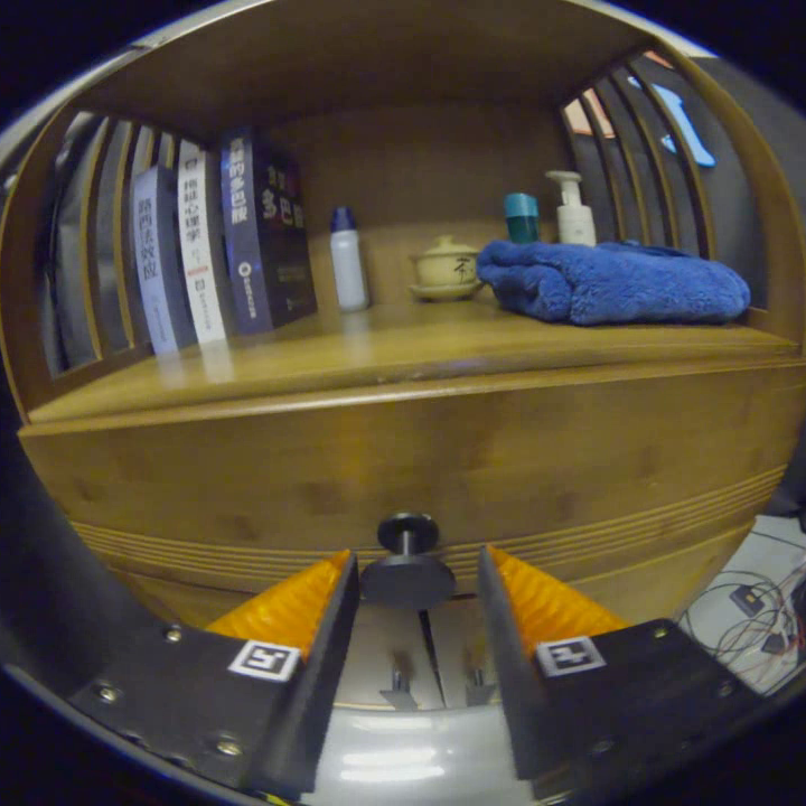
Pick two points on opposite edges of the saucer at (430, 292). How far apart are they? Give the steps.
Real size ≈ 6.5 cm
Edges: (413, 293), (476, 290)
Apparent size = √((476 - 413)² + (293 - 290)²) = 63 px
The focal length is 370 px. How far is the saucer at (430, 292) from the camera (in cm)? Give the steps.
Distance from the camera = focal length · real size / apparent size = 370 · 6.5 / 63 = 38.2 cm
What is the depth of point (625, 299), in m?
0.171
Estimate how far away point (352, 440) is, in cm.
13.7
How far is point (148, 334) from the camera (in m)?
0.299
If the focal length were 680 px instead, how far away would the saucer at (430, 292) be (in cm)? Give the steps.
Distance from the camera = focal length · real size / apparent size = 680 · 6.5 / 63 = 70.2 cm
